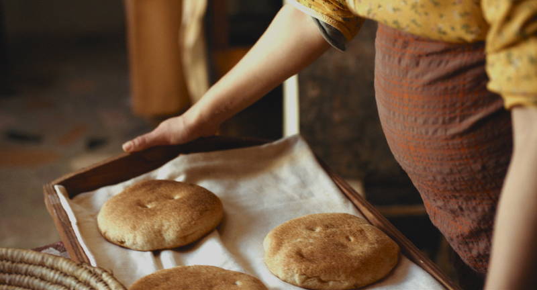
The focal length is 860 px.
Q: How far from the camera would you say the round flatbread at pixel (160, 215) is?
A: The round flatbread at pixel (160, 215) sits about 1346 mm away.
Q: Looking at this photo, what's the depth of point (370, 0)?
A: Estimated at 1169 mm.
Q: Give me the range from the camera to point (469, 23).
A: It's about 1085 mm away.
Q: Which object has the greater depth, point (332, 9) or point (481, 33)?
A: That would be point (332, 9).
